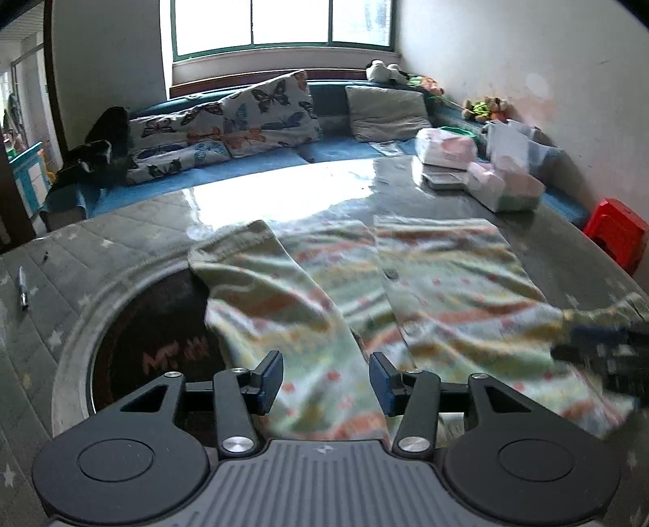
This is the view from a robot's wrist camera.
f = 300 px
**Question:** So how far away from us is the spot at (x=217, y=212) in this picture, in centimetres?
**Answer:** 39.5 centimetres.

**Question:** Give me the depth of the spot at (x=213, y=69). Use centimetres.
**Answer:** 185.5 centimetres.

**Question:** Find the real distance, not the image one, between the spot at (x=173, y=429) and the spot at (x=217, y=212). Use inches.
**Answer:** 14.9 inches.

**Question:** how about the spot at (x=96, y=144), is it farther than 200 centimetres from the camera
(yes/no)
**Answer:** No.

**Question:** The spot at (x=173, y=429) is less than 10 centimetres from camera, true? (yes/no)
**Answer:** Yes.

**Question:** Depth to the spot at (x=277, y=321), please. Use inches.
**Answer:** 9.9 inches.

